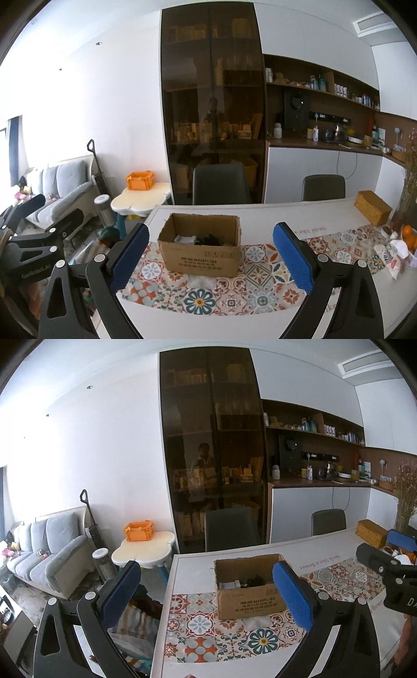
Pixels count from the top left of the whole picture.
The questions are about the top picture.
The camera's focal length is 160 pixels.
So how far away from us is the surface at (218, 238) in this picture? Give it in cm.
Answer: 55.9 cm
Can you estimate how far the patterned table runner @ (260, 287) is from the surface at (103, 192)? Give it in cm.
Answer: 196.4 cm
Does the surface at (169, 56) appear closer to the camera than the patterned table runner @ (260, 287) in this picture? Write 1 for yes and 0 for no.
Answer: 0
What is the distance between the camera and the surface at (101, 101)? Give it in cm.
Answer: 151.0 cm
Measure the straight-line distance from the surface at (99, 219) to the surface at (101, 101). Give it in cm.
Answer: 159.7 cm
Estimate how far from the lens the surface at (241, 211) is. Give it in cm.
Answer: 79.8 cm
